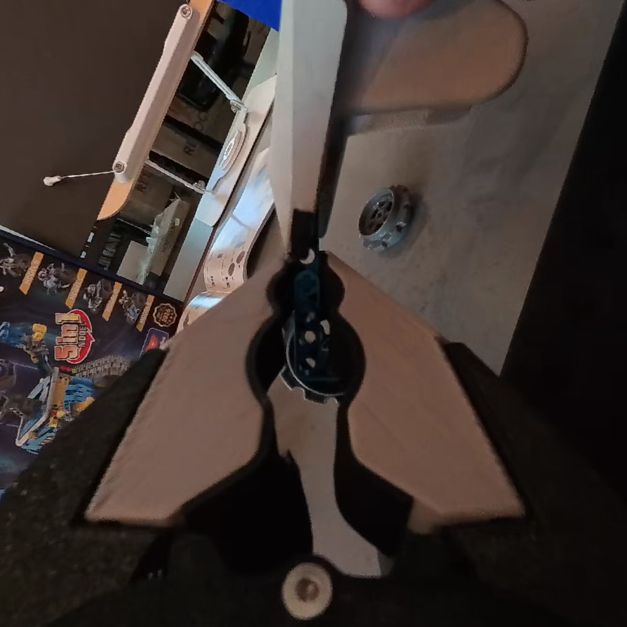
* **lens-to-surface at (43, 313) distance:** 50cm
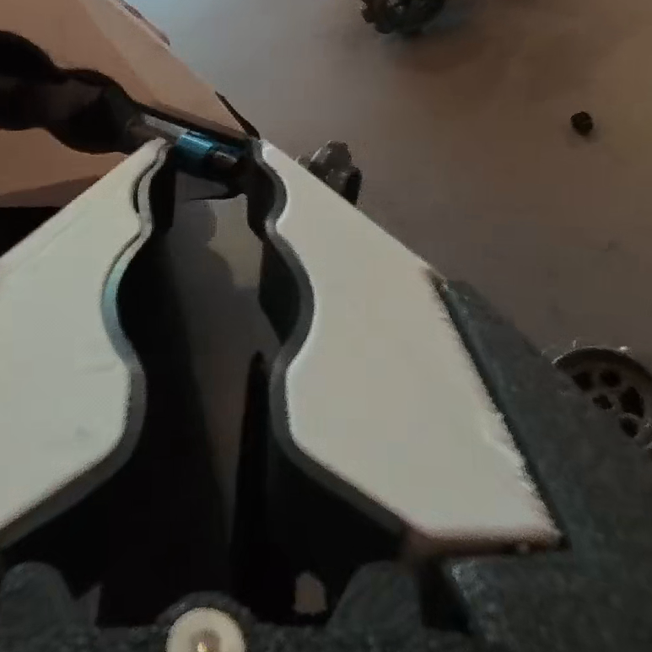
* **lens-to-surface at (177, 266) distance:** 26cm
